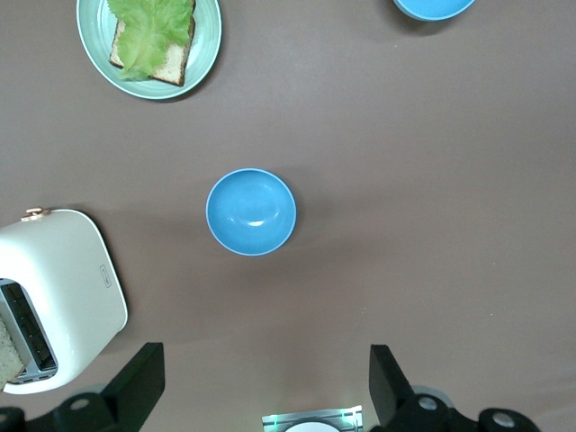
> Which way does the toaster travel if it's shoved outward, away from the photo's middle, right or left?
left
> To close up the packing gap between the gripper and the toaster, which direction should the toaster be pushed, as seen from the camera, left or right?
right
